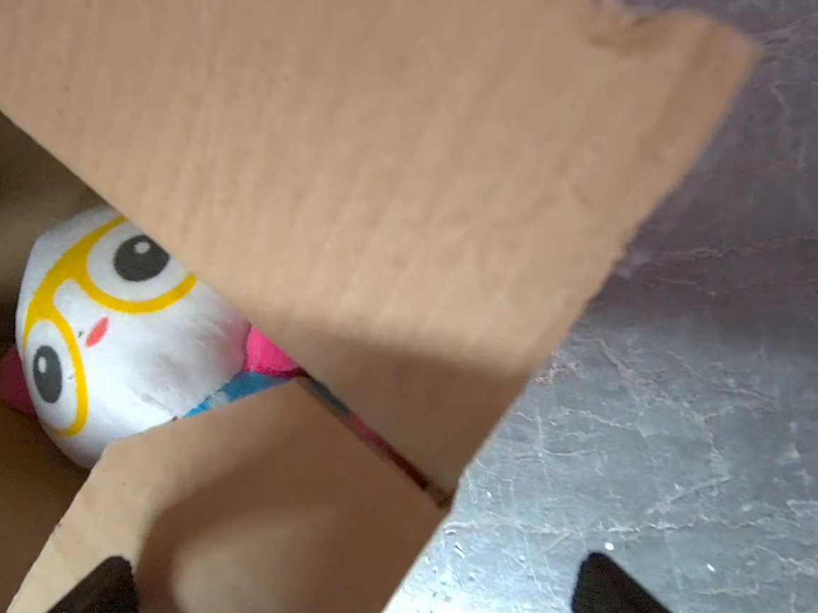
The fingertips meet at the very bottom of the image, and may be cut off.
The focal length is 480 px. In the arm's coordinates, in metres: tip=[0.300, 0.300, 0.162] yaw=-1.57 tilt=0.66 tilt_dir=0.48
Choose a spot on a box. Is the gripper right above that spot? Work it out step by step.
Box: at (368, 96)
Spot straight below the gripper: (343, 586)
Offset right in the picture ~ 0.014 m
Offset up in the picture ~ 0.078 m
Picture right, in the arm's axes = (cos(yaw), sin(yaw)) = (cos(-1.57), sin(-1.57)) = (0.001, -1.000)
Picture up, in the arm's axes = (-sin(yaw), cos(yaw)) = (1.000, 0.001)
Move = offset right * picture right + offset up * picture up = 0.014 * (0.001, -1.000) + 0.078 * (1.000, 0.001) = (0.078, -0.014) m
Goal = tip + move = (0.300, 0.300) + (0.078, -0.014) = (0.378, 0.286) m
Length of the move = sqrt(0.078**2 + (-0.014)**2) = 0.079 m
Lined up (within 0.02 m)? 0.079 >= 0.02, so no
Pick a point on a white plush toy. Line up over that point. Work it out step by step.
White plush toy: at (132, 338)
Spot straight below the gripper: (343, 586)
Offset right in the picture ~ -0.107 m
Offset up in the picture ~ 0.051 m
Picture right, in the arm's axes = (cos(yaw), sin(yaw)) = (cos(-1.57), sin(-1.57)) = (0.001, -1.000)
Picture up, in the arm's axes = (-sin(yaw), cos(yaw)) = (1.000, 0.001)
Move = offset right * picture right + offset up * picture up = -0.107 * (0.001, -1.000) + 0.051 * (1.000, 0.001) = (0.051, 0.107) m
Goal = tip + move = (0.300, 0.300) + (0.051, 0.107) = (0.351, 0.407) m
Length of the move = sqrt(0.051**2 + 0.107**2) = 0.119 m
Already lined up (within 0.02 m)? 0.119 >= 0.02, so no
